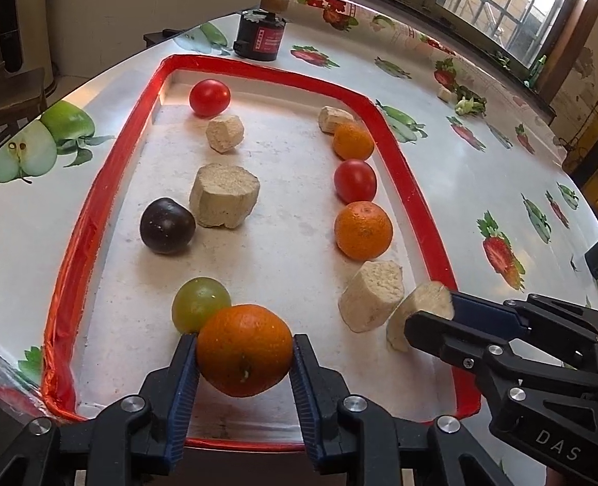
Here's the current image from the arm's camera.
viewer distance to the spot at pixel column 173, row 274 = 0.148 metres
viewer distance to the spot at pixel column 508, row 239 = 0.305 metres
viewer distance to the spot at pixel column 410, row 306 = 0.156 metres
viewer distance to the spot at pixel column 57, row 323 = 0.088 metres
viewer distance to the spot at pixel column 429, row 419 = 0.152 metres
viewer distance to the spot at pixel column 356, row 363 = 0.156 metres
